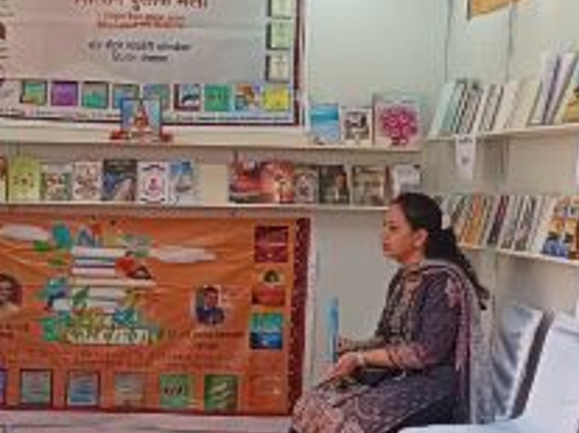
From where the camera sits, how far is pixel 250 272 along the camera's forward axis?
7.15m

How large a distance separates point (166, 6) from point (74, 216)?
120cm

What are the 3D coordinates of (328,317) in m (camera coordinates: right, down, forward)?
(0.21, 0.54, 7.21)

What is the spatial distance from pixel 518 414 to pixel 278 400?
83.3 inches

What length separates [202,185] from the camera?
6.99 metres

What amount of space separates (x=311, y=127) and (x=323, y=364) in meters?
1.27

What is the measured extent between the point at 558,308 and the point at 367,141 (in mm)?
1994

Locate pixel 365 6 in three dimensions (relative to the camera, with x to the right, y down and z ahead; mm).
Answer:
(402, -1123, 7214)

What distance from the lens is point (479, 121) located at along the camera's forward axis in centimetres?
605

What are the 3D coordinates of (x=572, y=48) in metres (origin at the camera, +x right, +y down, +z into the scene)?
(1.11, -0.66, 5.35)

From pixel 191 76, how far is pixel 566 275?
8.39ft

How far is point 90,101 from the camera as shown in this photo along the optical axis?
6899 millimetres

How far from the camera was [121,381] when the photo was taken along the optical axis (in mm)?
7058

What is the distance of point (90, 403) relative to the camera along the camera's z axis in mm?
7042

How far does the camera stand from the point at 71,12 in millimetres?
6919

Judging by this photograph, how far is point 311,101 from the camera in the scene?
7.16 m

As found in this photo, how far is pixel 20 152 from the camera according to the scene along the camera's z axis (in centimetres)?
702

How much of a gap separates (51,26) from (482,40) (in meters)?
2.20

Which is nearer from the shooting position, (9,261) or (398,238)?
(398,238)

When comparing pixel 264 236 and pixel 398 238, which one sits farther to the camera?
pixel 264 236
